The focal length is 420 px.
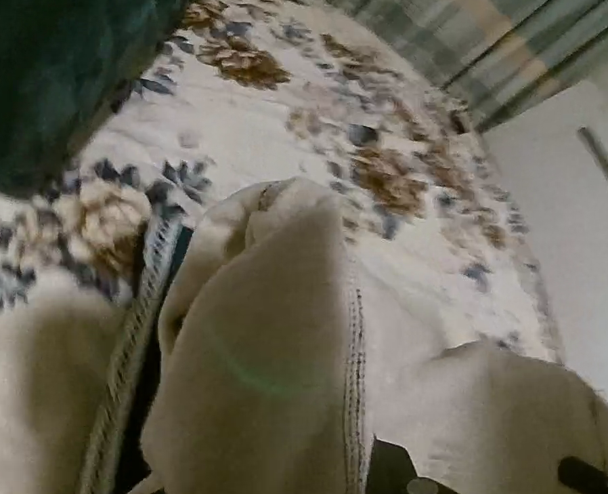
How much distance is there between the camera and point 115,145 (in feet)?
1.112

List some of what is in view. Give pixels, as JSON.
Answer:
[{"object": "folded cream-white fleece garment", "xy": [275, 384]}]

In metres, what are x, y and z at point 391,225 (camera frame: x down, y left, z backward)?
(-0.029, -0.114, -0.531)

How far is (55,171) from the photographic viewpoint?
10.94 inches

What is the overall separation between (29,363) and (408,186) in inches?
21.38

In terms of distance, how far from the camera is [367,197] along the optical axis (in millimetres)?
527

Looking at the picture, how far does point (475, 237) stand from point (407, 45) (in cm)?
74.4

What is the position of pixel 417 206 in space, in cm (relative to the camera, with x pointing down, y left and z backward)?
(-6.3, -16.8, -59.8)

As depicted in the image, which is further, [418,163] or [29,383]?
[418,163]

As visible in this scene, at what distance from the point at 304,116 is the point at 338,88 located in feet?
0.457

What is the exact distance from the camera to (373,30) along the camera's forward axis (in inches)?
42.96

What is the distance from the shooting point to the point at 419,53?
114.4cm

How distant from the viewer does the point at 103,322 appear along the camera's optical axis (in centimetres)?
25.8

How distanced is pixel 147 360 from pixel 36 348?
8.2 cm

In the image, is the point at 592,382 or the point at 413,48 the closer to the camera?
the point at 592,382

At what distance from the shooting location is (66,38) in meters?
0.226

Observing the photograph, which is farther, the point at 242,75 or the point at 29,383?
the point at 242,75

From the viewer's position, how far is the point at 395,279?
480 millimetres
